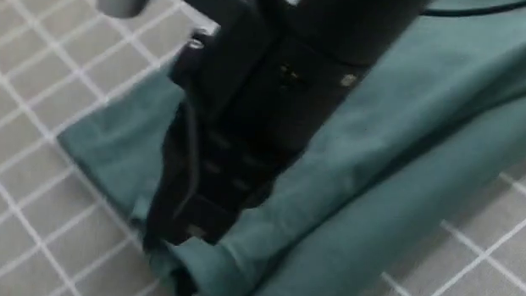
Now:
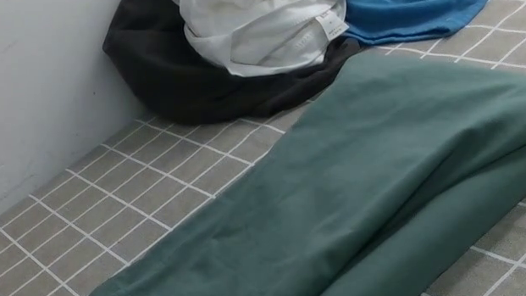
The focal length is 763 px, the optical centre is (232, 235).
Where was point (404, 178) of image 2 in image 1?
[452, 90]
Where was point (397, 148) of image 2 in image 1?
[443, 37]
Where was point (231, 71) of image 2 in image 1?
out of view
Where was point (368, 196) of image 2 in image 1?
[405, 100]
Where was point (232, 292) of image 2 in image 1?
hidden
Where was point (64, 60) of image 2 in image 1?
out of view
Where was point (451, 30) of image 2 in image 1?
out of view
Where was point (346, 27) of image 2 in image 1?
out of view
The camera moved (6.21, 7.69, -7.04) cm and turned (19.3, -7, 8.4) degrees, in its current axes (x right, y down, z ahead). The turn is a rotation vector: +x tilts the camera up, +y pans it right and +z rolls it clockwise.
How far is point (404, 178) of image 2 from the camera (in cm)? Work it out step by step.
In image 1: (452, 90)
Lens distortion: small
With the camera's turn undone = (452, 90) rotated by (-19.3, 7, -8.4) degrees = (548, 310)
Disparity in x = 548 − 404 = 144 px
Pixels from centre = 548 − 232 = 316 px
Depth = (focal length × move right − pixels from centre × move ahead) ÷ disparity = (763 × 6.21 − 316 × (-7.04)) ÷ 144 = (4738.23 − (-2224.64)) ÷ 144 = 6962.87 ÷ 144 = 48.4 cm
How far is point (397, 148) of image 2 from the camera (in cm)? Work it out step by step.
In image 1: (443, 37)
Lens distortion: small
With the camera's turn undone = (443, 37) rotated by (-19.3, 7, -8.4) degrees = (525, 260)
Disparity in x = 525 − 397 = 128 px
Pixels from centre = 525 − 232 = 293 px
Depth = (focal length × move right − pixels from centre × move ahead) ÷ disparity = (763 × 6.21 − 293 × (-7.04)) ÷ 128 = (4738.23 − (-2062.72)) ÷ 128 = 6800.95 ÷ 128 = 53.1 cm
